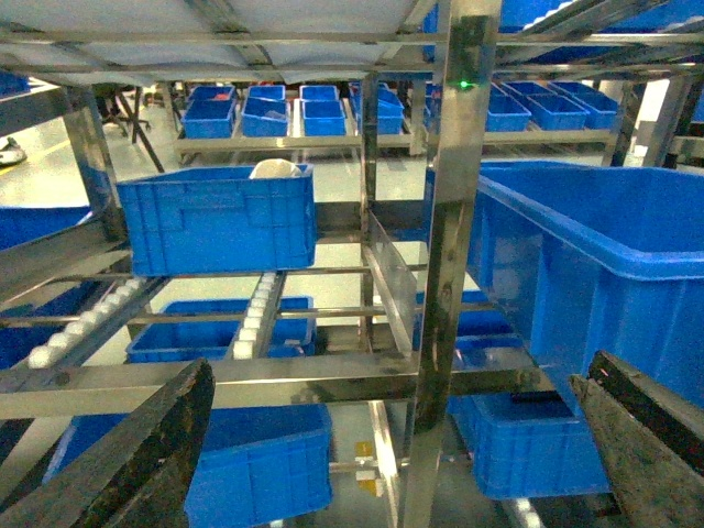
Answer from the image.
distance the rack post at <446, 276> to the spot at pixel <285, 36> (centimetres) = 35.3
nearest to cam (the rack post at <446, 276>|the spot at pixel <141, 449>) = spot at pixel <141, 449>
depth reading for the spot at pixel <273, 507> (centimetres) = 75.2
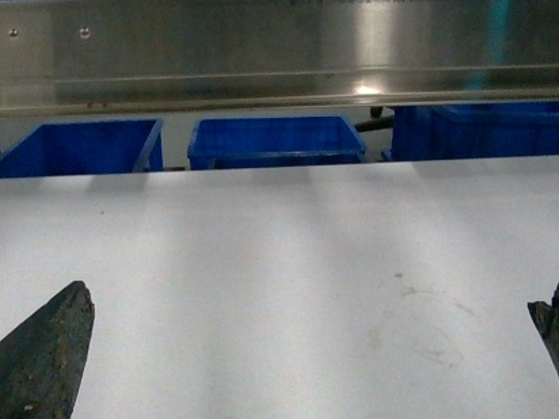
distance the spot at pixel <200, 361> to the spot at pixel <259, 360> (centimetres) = 3.8
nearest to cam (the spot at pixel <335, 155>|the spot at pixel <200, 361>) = spot at pixel <200, 361>
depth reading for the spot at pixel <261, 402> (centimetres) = 32.9
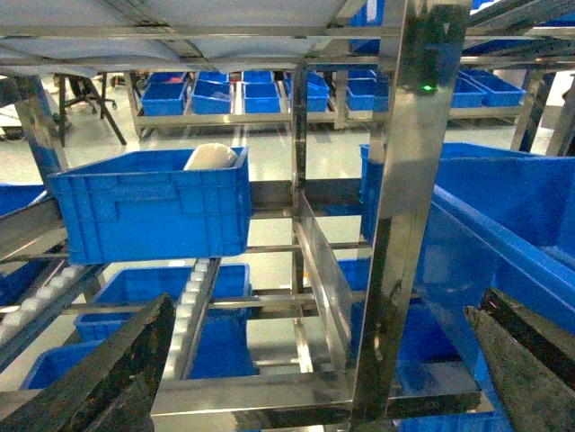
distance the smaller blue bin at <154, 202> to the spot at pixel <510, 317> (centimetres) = 60.5
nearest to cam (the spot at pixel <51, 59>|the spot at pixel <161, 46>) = spot at pixel <161, 46>
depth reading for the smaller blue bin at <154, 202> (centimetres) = 61.3
